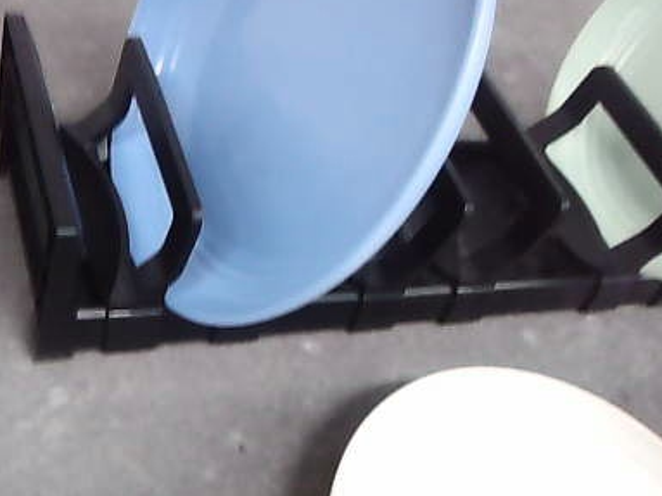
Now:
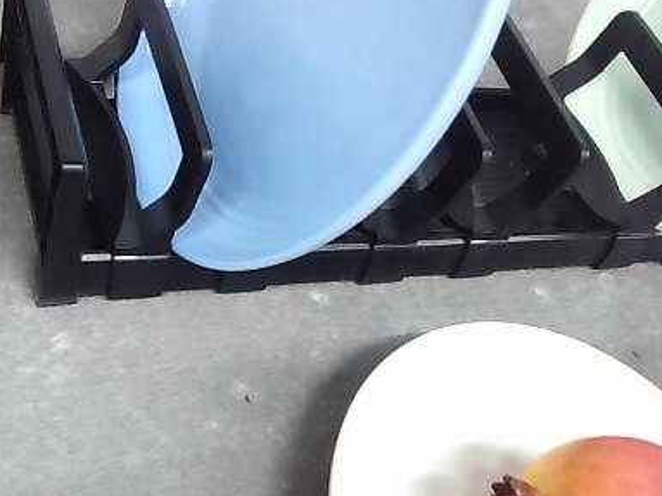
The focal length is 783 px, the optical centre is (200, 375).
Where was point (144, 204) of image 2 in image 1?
[137, 262]
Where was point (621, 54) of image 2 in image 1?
[598, 106]
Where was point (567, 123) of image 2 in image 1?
[546, 173]
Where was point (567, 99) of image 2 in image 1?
[548, 150]
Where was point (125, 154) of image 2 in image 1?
[118, 213]
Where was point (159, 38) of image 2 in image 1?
[149, 106]
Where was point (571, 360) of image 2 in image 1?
[560, 403]
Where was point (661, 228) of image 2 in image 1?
[645, 273]
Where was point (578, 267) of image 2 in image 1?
[564, 311]
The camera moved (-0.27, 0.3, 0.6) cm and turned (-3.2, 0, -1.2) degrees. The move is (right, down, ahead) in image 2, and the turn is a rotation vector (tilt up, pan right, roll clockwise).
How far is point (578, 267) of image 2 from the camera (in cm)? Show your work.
Same point in image 1: (564, 311)
Lens distortion: small
Corrected for the turn = (564, 311) rotated by (3.2, 0, 1.2) degrees = (568, 274)
Shift in x = 568 - 578 = -10 px
Pixels from centre = 568 - 200 = 368 px
Depth = (focal length * move right - pixels from centre * move ahead) / shift = (783 * (-0.27) - 368 * 0.6) / (-10) = (-211.41 - 220.8) / (-10) = -432.21 / (-10) = 43.2 cm
